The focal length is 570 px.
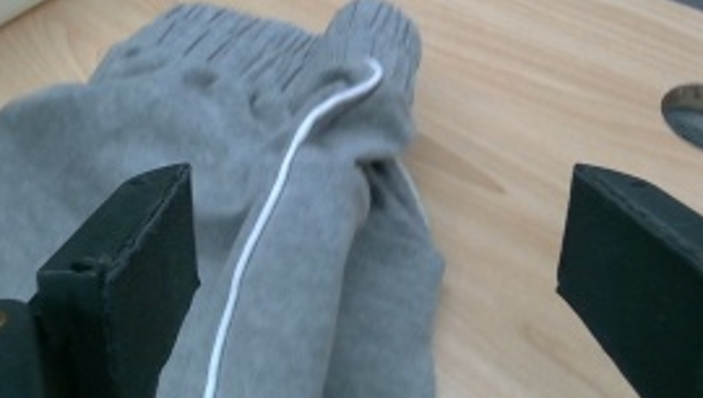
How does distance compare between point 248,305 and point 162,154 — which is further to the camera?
point 162,154

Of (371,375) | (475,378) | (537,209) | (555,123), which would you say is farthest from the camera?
(555,123)

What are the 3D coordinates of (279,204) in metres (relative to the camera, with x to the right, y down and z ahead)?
(-0.021, 0.001, 0.166)

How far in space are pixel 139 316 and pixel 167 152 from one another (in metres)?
0.146

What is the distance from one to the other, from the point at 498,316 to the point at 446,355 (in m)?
0.027

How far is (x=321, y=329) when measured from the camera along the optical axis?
162 millimetres

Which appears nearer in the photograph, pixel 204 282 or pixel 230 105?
pixel 204 282

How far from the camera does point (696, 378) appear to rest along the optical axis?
0.069 metres

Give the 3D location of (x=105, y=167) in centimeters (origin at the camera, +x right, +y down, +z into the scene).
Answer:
(-8.8, -1.1, 19.8)

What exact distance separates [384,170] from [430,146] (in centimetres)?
4.5

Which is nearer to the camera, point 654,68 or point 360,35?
point 360,35

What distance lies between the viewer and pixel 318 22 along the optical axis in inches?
12.79

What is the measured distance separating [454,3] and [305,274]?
0.235 metres

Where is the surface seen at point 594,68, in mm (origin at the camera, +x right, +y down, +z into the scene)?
(130, -70, 303)

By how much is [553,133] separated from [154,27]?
0.196 metres

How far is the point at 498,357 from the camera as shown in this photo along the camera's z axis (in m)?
0.214

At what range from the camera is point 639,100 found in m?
0.291

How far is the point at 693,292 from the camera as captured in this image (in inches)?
2.71

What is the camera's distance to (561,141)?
0.274 m

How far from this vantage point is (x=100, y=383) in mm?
67

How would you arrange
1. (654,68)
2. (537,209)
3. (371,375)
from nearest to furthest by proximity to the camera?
(371,375) < (537,209) < (654,68)

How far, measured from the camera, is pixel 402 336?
19.7cm

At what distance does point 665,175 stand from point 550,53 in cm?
9.0
